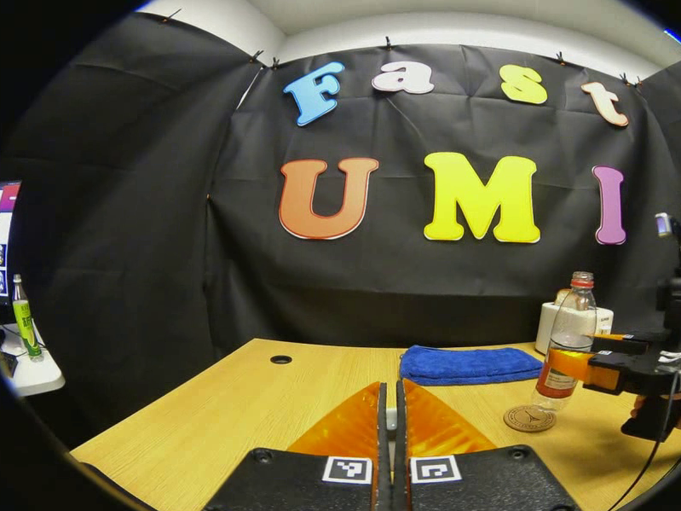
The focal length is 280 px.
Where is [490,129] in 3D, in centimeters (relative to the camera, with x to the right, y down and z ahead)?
(43.4, -45.5, 66.1)

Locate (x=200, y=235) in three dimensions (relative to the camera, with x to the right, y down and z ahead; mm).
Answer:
(-455, -79, 796)

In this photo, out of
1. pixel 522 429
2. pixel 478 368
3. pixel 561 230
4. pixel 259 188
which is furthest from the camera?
pixel 259 188

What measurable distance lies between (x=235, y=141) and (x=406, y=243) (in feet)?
2.421

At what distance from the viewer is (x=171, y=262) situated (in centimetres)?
69.3

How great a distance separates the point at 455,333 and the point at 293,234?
0.544 m

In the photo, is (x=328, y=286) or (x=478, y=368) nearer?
(x=478, y=368)

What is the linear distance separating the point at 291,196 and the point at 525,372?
2.625 ft

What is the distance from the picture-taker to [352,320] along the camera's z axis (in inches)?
27.59

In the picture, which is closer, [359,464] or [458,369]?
[359,464]

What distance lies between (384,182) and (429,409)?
708mm

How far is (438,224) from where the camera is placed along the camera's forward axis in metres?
0.674

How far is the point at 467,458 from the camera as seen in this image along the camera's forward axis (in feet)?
0.183

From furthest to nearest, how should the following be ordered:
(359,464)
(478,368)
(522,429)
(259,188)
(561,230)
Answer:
(259,188)
(561,230)
(478,368)
(522,429)
(359,464)

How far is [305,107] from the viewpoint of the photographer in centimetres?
86.4

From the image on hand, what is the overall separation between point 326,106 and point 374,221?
21.28 inches

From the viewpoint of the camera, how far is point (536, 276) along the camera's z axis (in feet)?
1.932

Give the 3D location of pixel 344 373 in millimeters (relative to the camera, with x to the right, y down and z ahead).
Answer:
(0, 271, 510)

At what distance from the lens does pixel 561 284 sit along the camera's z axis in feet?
1.873

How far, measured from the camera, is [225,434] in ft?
0.886

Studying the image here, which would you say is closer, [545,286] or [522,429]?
[522,429]

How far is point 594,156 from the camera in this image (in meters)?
0.559

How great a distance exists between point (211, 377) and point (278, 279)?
1.233 ft
